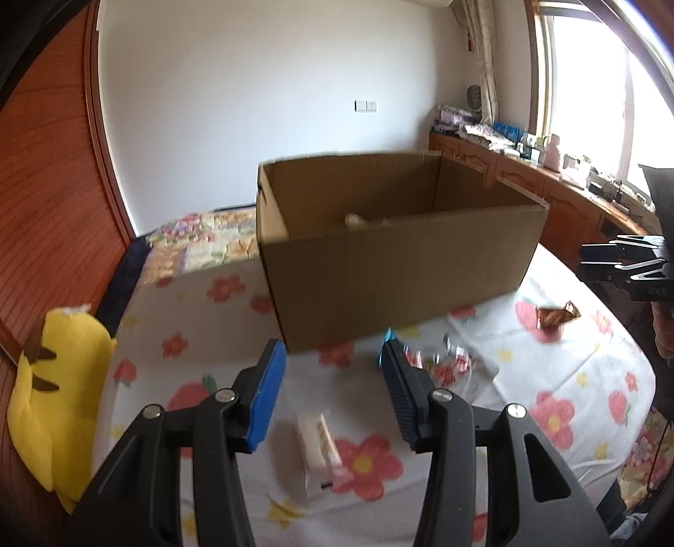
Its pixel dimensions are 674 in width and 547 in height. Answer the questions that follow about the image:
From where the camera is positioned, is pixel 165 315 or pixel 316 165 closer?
pixel 165 315

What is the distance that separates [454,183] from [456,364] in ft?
0.984

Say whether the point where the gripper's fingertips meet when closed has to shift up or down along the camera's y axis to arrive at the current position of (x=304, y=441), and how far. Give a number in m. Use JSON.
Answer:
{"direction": "down", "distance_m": 0.078}

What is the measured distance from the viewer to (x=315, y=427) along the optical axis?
0.532 ft

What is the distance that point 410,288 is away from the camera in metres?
0.212

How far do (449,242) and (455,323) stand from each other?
0.103 metres

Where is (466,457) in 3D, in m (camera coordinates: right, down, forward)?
(0.033, 0.045, 0.048)

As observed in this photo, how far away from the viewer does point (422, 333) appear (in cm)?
24.3

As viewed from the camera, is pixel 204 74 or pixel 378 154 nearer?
pixel 378 154

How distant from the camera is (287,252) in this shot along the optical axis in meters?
0.159

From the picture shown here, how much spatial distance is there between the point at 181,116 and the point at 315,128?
97.1 cm

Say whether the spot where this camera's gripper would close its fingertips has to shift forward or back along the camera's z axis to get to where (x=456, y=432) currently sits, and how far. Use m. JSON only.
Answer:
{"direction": "back", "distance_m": 0.073}

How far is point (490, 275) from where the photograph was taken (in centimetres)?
24.1

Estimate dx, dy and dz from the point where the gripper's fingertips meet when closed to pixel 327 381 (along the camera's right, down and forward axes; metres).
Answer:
(-0.006, 0.051, 0.077)

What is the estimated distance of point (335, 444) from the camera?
0.163 m

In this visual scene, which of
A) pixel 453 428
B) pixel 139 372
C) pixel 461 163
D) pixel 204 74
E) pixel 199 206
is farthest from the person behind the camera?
pixel 199 206

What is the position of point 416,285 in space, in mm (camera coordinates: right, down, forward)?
(69, 5, 211)

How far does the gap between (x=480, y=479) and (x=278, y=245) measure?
22.1 centimetres

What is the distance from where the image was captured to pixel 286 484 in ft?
0.448

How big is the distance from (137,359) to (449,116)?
220.9cm

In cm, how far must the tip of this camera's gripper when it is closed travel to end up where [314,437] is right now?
8.0

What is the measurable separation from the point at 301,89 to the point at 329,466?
76.26 inches

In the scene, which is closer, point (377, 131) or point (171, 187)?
point (171, 187)

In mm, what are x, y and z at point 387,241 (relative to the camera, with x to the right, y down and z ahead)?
(36, -26, 173)

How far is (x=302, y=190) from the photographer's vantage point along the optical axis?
1.196 ft

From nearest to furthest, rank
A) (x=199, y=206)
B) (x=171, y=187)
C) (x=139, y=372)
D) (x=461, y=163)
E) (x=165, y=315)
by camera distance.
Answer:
(x=139, y=372)
(x=165, y=315)
(x=461, y=163)
(x=171, y=187)
(x=199, y=206)

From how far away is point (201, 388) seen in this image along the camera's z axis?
0.645 ft
